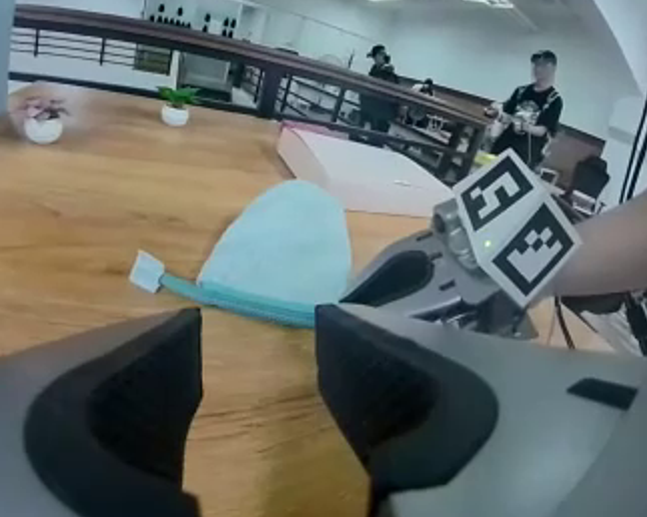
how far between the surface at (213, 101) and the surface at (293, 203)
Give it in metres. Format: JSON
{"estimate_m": 0.763}
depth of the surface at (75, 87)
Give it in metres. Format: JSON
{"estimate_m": 0.548}
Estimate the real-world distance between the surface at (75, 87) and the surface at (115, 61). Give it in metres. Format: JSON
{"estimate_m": 5.092}
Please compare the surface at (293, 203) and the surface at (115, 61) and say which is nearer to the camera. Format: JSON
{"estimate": "surface at (293, 203)"}
